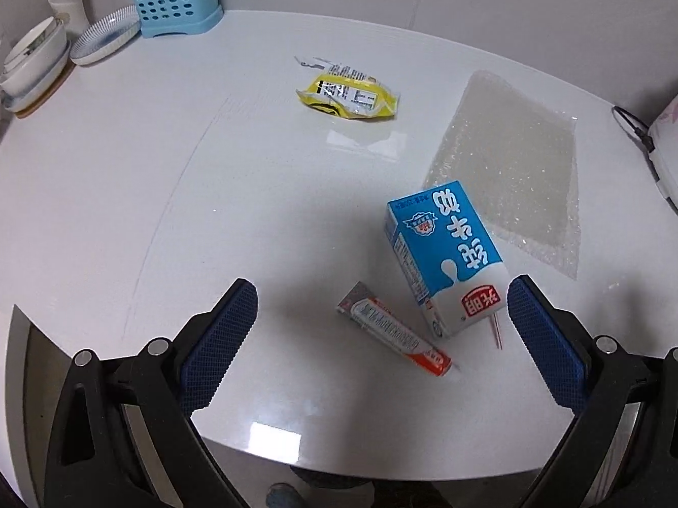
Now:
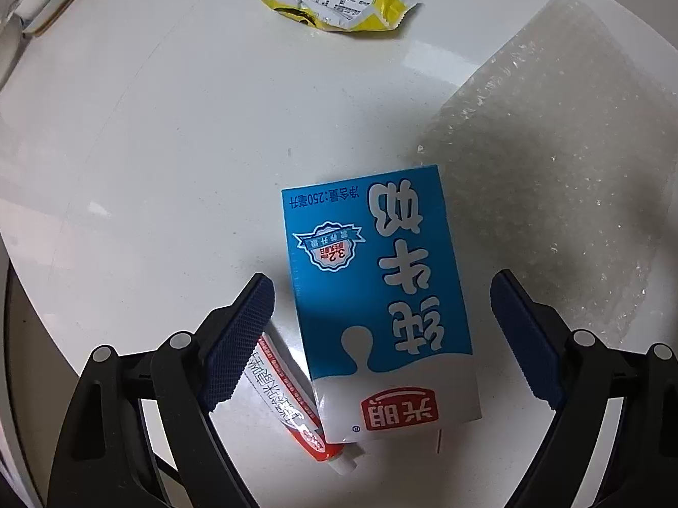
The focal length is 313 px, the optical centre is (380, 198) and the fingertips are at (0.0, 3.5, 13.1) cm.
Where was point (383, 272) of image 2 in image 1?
[450, 231]
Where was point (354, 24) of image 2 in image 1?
[374, 112]
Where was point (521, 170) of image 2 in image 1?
[486, 181]
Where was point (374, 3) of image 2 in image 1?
[378, 98]
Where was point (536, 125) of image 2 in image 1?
[486, 155]
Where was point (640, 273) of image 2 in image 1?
[572, 221]
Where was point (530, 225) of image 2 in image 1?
[499, 208]
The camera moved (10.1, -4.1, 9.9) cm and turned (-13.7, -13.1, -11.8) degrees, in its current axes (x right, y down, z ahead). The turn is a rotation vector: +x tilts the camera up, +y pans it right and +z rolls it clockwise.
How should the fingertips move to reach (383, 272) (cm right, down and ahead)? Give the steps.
Same point in image 1: (450, 231)
Lens distortion: small
Without the rotation = (450, 231) rotated by (13.7, 13.1, 11.8) degrees = (529, 178)
Shift in x = 529 - 383 = 146 px
Pixels from centre = 529 - 380 = 149 px
Depth = (focal length * move right - pixels from centre * move ahead) / shift = (313 * 10.1 - 149 * 9.9) / 146 = (3161.3 - 1475.1) / 146 = 1686.2 / 146 = 11.5 cm
Right of the camera = (x - centre x) * depth / focal length = (383 - 380) * 11.5 / 313 = 0.1 cm
Down from the camera = (y - centre y) * depth / focal length = (272 - 198) * 11.5 / 313 = 2.7 cm
From the fingertips = (right, down, depth) - fingertips = (0.1, 2.7, 11.5) - (0.0, 3.5, 13.1) = (0.1, -0.8, -1.6) cm
Would closing now pinch that exact spot? maybe
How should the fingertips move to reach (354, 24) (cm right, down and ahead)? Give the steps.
Same point in image 1: (374, 112)
Lens distortion: large, but it mostly cancels out here
Without the rotation = (374, 112) rotated by (13.7, 13.1, 11.8) degrees = (478, 29)
Shift in x = 478 - 354 = 124 px
Pixels from centre = 478 - 380 = 98 px
Depth = (focal length * move right - pixels from centre * move ahead) / shift = (313 * 10.1 - 98 * 9.9) / 124 = (3161.3 - 970.2) / 124 = 2191.1 / 124 = 17.7 cm
Right of the camera ~ -1.7 cm
Down from the camera ~ -11.1 cm
From the fingertips = (right, down, depth) - fingertips = (-1.7, -11.1, 17.7) - (0.0, 3.5, 13.1) = (-1.7, -14.6, 4.6) cm
Would closing now pinch that exact spot? no
